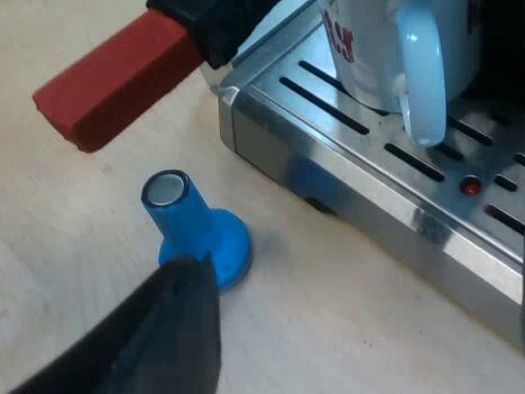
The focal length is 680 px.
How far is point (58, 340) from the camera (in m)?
0.369
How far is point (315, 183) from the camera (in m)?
0.367
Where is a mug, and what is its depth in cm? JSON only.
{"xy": [403, 28], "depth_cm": 28.0}
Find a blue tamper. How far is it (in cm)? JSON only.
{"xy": [196, 230], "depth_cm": 35.0}
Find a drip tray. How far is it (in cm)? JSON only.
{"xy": [450, 208], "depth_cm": 32.0}
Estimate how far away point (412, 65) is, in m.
0.278
